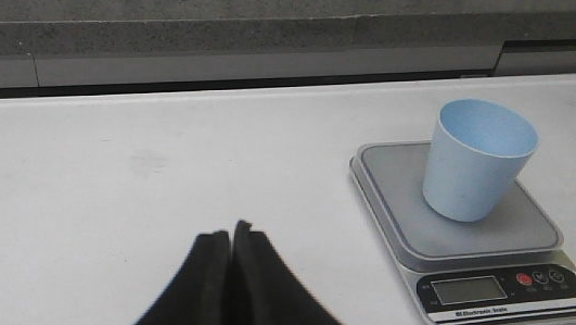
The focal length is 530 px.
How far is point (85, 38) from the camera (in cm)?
58.8
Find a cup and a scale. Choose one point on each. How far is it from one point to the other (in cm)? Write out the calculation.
Cup: pixel (483, 141), depth: about 45.0 cm
Scale: pixel (493, 279), depth: about 42.5 cm
Gap in the image plane: about 10.9 cm
Depth gap = 45.0 - 42.5 = 2.5 cm
Straight-line distance = sqrt(gap in the image plane^2 + depth gap^2) = sqrt(10.9^2 + 2.5^2) = 11.2 cm
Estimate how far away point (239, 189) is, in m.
0.522
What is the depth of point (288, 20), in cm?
60.8
